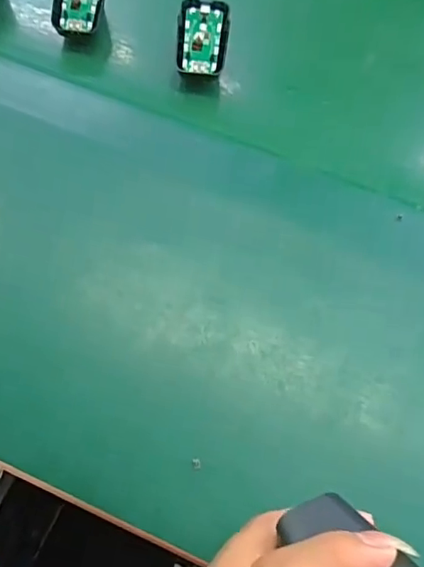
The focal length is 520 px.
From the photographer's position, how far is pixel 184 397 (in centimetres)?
34.1

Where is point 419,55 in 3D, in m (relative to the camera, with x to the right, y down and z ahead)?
(0.252, -0.276, 0.676)

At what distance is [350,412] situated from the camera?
0.344m

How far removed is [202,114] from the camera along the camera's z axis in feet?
1.505

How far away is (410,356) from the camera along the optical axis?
0.366m

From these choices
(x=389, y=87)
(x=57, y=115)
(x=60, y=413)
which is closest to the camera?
(x=60, y=413)

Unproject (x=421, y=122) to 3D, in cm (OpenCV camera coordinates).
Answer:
(27.0, -20.6, 71.0)

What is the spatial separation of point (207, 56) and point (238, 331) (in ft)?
0.828

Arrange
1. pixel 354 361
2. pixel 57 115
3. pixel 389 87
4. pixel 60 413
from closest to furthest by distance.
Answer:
pixel 60 413 < pixel 354 361 < pixel 57 115 < pixel 389 87

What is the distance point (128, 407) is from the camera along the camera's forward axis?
335mm

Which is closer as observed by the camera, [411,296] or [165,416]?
[165,416]

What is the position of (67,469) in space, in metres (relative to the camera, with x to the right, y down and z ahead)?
(-0.090, 0.116, 0.312)

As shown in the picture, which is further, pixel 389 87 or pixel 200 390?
pixel 389 87

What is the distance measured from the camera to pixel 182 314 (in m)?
0.368

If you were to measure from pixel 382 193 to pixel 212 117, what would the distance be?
0.156 m

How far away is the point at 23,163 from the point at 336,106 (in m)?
0.451

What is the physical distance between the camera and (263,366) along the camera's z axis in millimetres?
353

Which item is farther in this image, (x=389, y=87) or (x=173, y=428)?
(x=389, y=87)

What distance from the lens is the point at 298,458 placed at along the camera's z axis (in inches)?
12.73

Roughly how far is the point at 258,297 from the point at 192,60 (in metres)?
0.223

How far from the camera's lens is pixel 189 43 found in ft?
1.526

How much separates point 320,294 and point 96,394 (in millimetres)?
174

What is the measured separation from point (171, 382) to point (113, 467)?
6.6 cm
